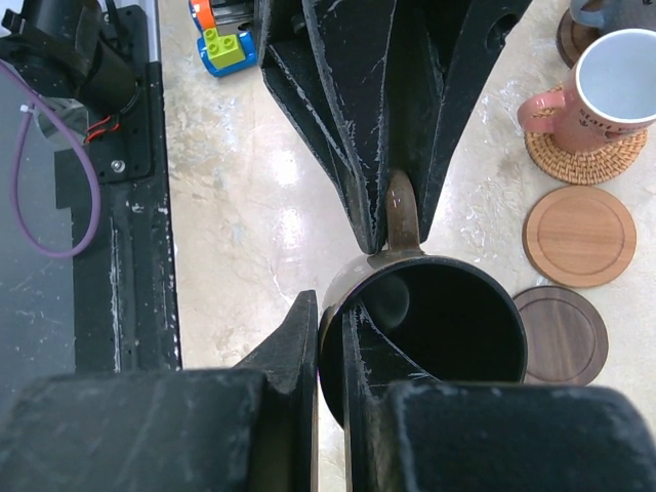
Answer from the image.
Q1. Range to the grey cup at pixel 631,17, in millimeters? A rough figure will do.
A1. About 315 mm.

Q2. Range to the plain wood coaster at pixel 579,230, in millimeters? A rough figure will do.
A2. About 345 mm.

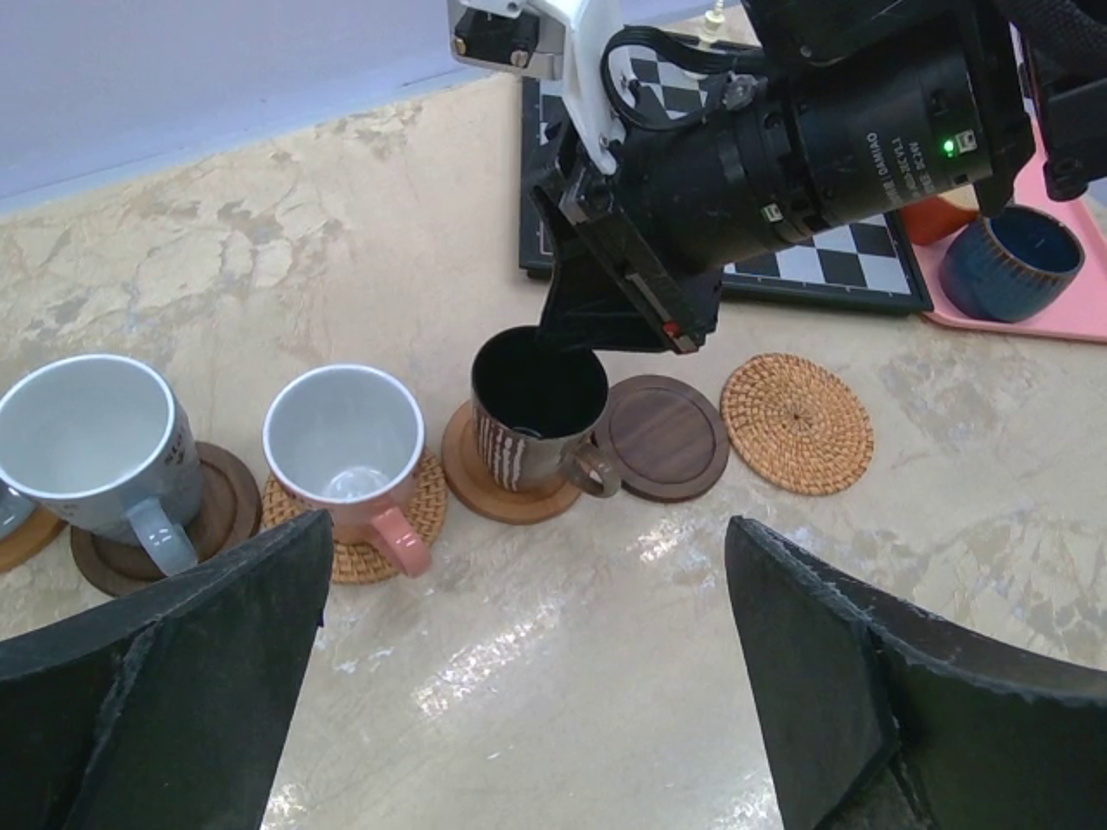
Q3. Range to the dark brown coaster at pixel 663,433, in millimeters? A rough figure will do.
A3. About 427 mm.

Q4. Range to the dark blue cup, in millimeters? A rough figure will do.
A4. About 486 mm.

